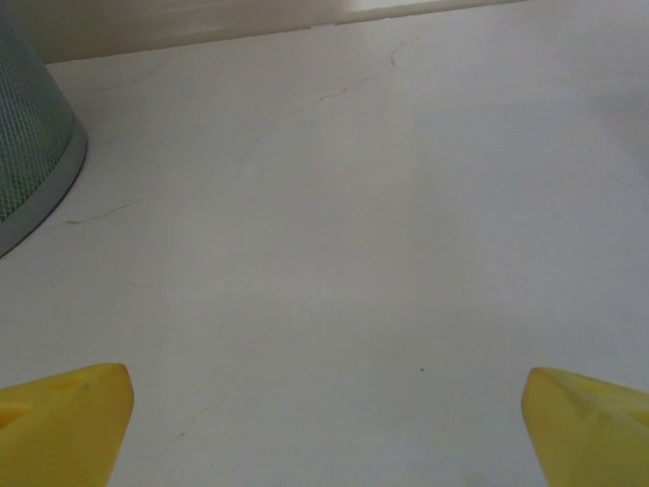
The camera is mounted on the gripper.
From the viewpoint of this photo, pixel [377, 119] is 263mm away.
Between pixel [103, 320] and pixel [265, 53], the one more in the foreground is pixel [103, 320].
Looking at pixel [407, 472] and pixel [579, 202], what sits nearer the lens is pixel [407, 472].
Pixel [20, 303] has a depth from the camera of 213mm.
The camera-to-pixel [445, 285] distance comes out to 179mm.
